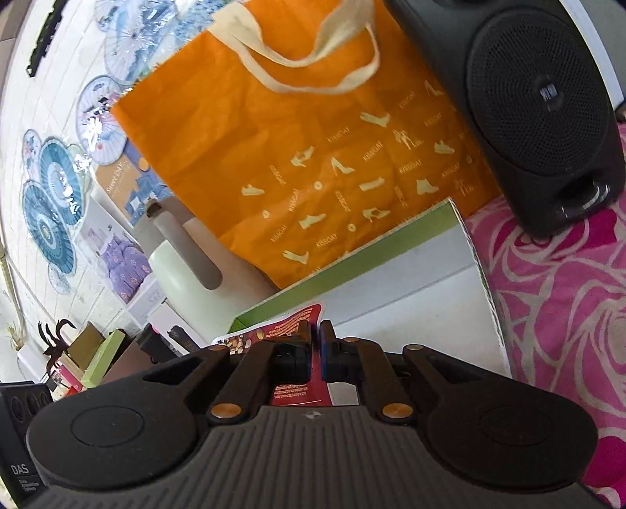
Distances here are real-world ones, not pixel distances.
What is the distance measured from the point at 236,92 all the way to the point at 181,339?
38.9cm

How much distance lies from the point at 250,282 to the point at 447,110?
0.296 m

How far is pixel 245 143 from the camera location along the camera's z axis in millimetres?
257

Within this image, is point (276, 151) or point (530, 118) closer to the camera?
point (530, 118)

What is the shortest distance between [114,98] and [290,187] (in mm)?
337

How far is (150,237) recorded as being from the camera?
0.330 metres

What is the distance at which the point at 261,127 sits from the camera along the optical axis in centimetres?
25.0

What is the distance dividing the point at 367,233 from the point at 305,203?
0.220 ft

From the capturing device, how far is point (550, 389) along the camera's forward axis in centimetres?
10.5

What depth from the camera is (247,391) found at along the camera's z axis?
2.43 inches

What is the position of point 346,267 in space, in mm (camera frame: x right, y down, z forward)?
(26, 9, 250)

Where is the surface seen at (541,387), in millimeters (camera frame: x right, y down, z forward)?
(123, 71, 111)

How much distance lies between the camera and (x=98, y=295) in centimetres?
61.2

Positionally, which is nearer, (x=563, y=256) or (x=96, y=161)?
(x=563, y=256)

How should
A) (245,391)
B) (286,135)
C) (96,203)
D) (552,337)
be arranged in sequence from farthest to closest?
1. (96,203)
2. (286,135)
3. (552,337)
4. (245,391)

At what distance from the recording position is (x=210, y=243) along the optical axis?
0.333m

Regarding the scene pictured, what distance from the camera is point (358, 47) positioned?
185 millimetres

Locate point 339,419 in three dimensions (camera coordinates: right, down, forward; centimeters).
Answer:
(0.5, 3.3, 5.2)

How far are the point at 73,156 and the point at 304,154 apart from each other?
1.600 ft

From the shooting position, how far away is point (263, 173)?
0.273 meters

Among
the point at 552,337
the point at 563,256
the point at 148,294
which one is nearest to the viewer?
the point at 552,337

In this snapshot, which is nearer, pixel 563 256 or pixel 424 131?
pixel 563 256

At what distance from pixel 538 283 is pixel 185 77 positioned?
0.333 metres
